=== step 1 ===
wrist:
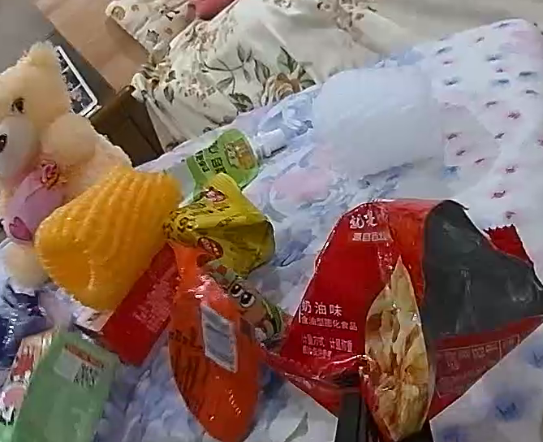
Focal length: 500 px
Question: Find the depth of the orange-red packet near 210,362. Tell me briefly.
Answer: Its depth is about 7.3 in.

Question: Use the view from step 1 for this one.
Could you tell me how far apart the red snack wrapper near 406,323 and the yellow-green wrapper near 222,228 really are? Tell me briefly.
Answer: My estimate is 5.9 in.

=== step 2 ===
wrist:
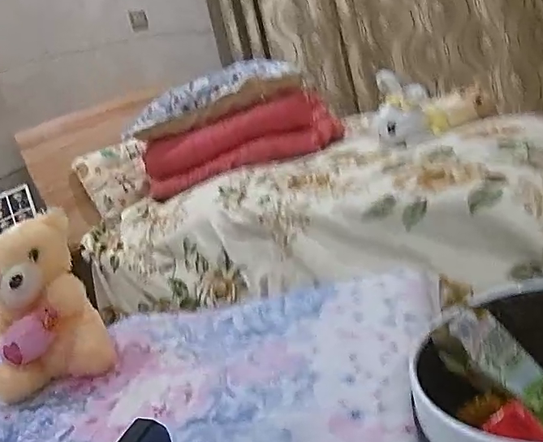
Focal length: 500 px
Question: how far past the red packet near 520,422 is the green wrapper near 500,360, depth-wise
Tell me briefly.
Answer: I'd say 1.8 in.

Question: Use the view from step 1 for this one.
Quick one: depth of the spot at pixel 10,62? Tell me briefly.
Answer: Roughly 59.0 in from the viewpoint.

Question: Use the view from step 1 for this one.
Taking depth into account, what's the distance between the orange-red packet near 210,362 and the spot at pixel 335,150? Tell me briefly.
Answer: It's about 4.7 in.

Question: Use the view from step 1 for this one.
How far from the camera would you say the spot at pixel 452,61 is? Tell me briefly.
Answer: Roughly 13.2 in.

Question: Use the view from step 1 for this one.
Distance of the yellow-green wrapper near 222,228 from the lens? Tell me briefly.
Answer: 9.7 in or so.

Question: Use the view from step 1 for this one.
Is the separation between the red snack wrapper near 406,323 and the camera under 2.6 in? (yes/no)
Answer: no

